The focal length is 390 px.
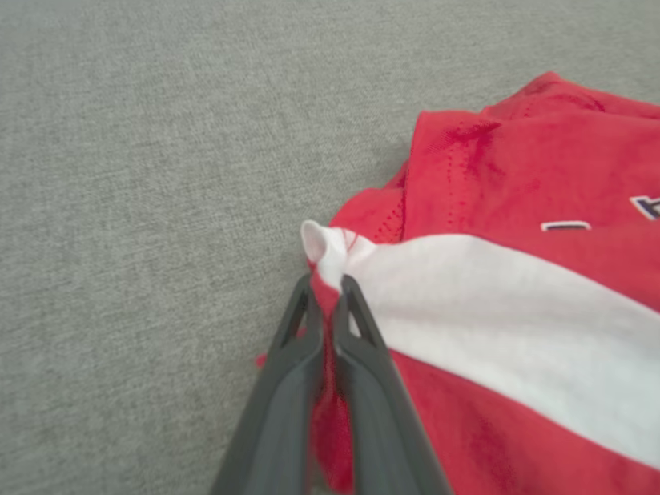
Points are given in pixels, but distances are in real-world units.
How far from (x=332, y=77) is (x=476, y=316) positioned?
0.12 metres

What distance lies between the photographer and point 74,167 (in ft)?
0.42

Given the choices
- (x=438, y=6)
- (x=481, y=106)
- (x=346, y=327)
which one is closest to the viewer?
(x=346, y=327)

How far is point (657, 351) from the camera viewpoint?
99mm

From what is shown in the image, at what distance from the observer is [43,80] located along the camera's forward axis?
0.479 feet

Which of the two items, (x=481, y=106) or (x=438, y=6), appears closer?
(x=481, y=106)

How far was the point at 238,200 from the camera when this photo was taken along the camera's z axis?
128 millimetres

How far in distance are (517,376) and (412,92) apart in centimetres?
12.0

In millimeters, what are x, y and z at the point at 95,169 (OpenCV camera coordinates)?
(-75, -25, 127)

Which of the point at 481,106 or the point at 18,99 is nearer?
the point at 18,99

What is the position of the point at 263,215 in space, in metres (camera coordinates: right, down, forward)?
(-0.021, -0.010, 0.126)

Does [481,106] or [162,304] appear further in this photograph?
[481,106]

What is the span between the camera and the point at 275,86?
158mm

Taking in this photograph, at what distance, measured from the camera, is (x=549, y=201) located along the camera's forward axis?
0.12 meters

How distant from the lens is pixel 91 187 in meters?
0.12

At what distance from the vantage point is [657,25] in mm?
240

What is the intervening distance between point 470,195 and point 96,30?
166 millimetres

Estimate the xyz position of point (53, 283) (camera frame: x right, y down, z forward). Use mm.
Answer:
(-76, 10, 107)

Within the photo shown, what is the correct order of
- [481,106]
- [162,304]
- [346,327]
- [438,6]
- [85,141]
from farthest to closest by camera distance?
[438,6] → [481,106] → [85,141] → [162,304] → [346,327]

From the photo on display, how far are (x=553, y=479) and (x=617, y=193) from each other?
90mm

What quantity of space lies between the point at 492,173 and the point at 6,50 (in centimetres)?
19.0

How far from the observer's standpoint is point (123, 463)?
8.9 cm

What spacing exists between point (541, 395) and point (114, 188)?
0.445ft
